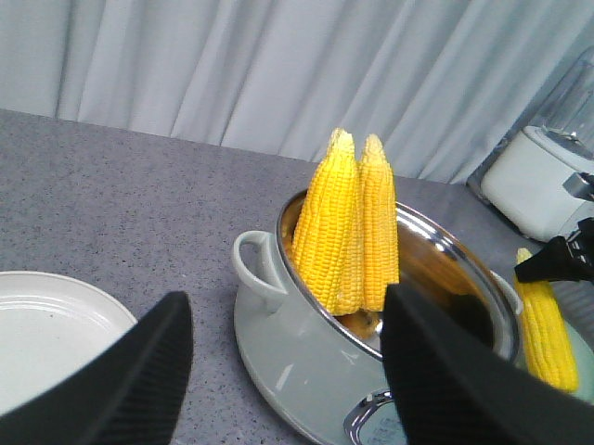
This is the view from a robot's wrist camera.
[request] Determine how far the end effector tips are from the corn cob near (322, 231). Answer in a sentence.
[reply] The corn cob near (322, 231) lies roughly 279 millimeters from the fingertips.
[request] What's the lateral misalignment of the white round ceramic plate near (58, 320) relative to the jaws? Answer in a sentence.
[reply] Centering the tool tip on the white round ceramic plate near (58, 320) calls for a sideways translation of 185 millimeters to the left.
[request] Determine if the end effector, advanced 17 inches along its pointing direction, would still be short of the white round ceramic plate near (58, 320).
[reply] No
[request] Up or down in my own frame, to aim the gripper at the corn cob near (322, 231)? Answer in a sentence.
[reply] For pointing at the corn cob near (322, 231), the required vertical shift in the gripper's own frame is down.
